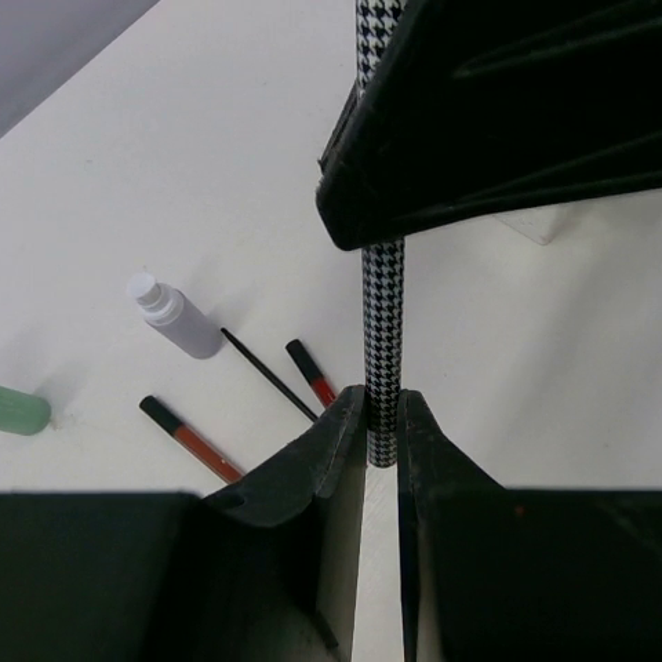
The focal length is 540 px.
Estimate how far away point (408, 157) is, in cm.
8.3
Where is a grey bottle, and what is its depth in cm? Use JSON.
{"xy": [175, 315], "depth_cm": 36.3}
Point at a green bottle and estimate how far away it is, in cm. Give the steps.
Location: (3, 407)
Opposite edges: (3, 430), (11, 390)
Size in pixels = sqrt((11 - 3)^2 + (430 - 390)^2) = 41 px
Real size: about 3.0 cm
Depth = focal length * real size / size in pixels = 540 * 3.0 / 41 = 39.5 cm
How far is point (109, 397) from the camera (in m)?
0.42
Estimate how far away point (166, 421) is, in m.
0.41
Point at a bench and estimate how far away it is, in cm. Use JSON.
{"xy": [630, 359], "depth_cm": 41.5}
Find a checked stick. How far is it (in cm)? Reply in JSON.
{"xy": [384, 317], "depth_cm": 12.3}
